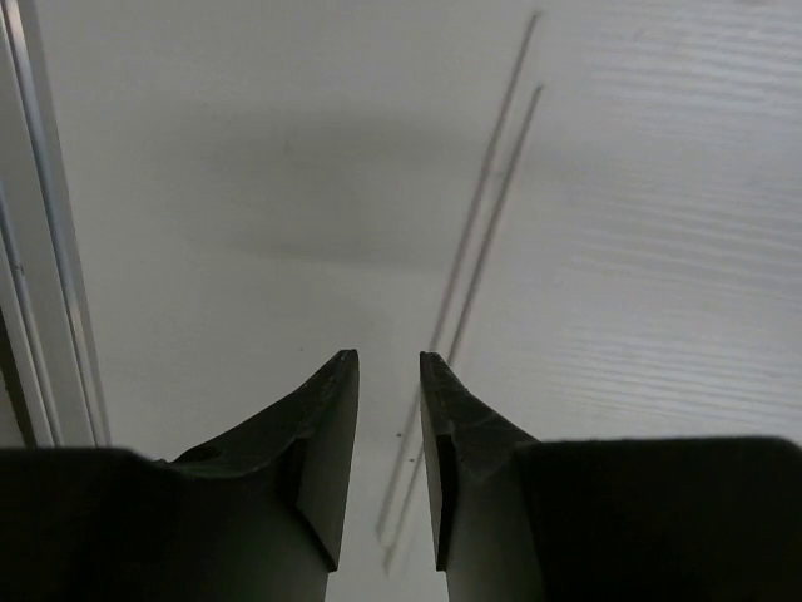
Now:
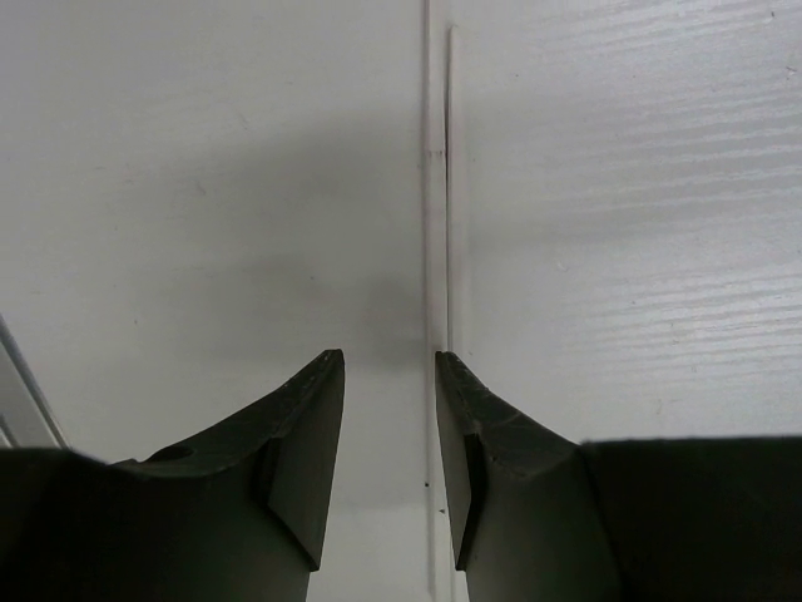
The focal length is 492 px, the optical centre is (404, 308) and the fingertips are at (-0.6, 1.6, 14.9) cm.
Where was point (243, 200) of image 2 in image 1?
[321, 168]
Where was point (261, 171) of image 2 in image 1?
[344, 149]
